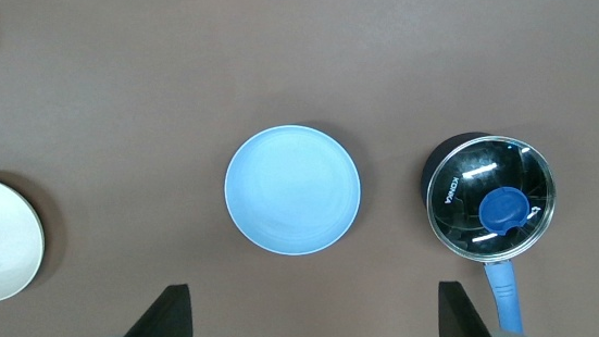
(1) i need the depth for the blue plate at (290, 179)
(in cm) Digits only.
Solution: 63.5
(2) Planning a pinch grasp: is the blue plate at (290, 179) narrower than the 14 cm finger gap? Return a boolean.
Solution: False
